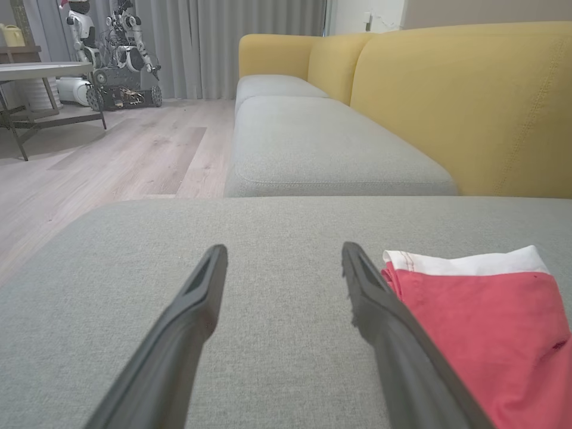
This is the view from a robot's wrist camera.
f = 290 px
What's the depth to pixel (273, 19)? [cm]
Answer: 328.6
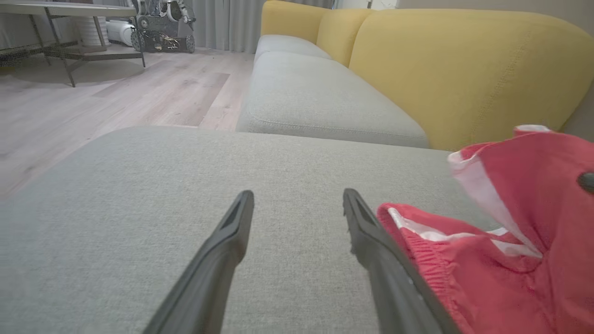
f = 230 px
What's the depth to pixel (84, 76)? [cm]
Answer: 159.7
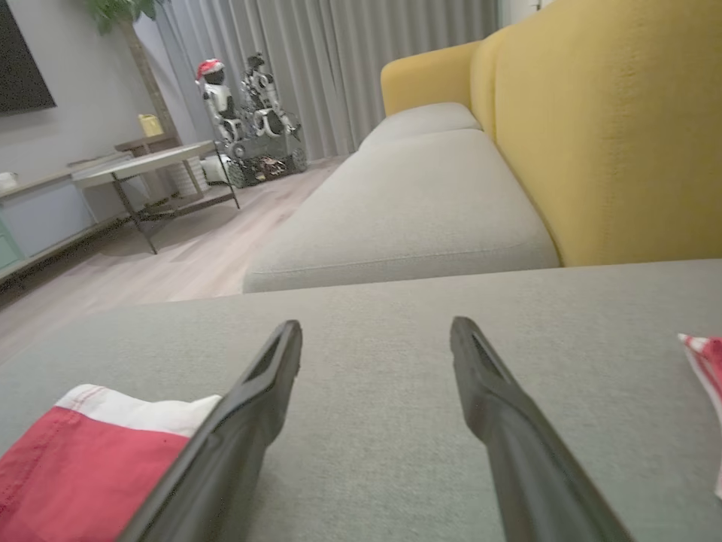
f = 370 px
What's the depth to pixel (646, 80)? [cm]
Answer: 39.5
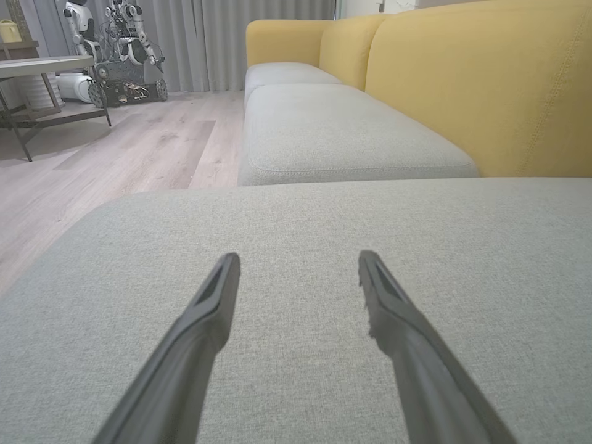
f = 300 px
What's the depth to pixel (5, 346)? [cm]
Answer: 23.5
